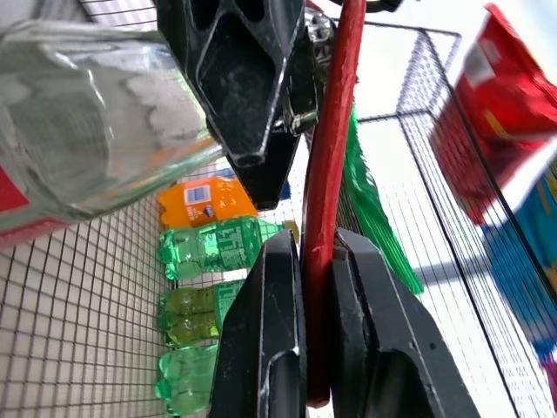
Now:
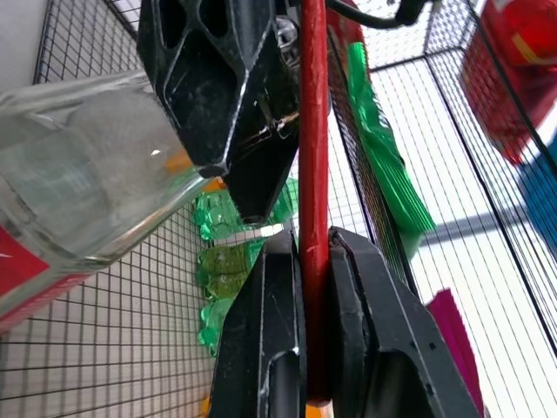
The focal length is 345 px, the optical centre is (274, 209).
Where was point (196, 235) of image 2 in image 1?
[160, 274]
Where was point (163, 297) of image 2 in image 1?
[120, 345]
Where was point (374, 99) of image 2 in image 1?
[361, 156]
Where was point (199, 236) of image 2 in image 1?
[164, 275]
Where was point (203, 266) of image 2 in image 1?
[166, 309]
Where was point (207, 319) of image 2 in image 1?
[166, 369]
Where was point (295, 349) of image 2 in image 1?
on the gripper
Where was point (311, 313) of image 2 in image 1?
on the gripper
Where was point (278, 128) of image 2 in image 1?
moved
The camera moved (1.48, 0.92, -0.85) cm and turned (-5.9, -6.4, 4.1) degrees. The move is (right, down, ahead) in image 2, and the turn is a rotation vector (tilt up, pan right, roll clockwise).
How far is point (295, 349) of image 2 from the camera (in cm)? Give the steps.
Match in image 1: it moves with the camera, so can't triangulate
Estimated depth ≈ 5.7 cm
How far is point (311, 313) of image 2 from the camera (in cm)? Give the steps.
Match in image 1: it moves with the camera, so can't triangulate
Estimated depth ≈ 7.0 cm
